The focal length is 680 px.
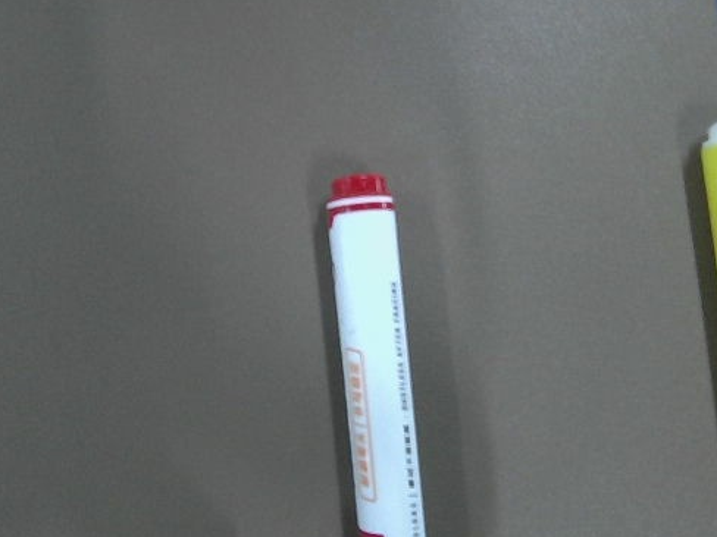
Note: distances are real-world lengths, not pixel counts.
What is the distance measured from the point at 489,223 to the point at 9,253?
0.12 m

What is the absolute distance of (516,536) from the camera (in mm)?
169

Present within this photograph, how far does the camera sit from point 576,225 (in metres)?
0.17

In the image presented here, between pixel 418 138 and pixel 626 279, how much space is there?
6.3 cm

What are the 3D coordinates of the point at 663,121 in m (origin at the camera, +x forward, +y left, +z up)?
(0.174, -0.077, 0.037)

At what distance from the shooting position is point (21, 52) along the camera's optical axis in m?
0.17

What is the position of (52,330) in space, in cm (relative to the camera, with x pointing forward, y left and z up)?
(16.7, 7.6, -1.5)

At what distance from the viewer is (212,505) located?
0.17 meters

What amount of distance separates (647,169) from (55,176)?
0.15 m

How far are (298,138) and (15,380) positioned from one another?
3.64 inches

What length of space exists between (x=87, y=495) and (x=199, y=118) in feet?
0.32

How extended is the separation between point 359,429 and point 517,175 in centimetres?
7.4

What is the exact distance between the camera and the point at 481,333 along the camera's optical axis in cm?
17.1

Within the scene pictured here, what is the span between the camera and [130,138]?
0.17 metres

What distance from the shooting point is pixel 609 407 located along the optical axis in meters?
0.17

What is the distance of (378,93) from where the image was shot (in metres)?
0.17

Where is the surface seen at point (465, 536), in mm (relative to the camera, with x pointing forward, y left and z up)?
(169, -26, -67)

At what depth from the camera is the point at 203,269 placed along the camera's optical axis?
169mm
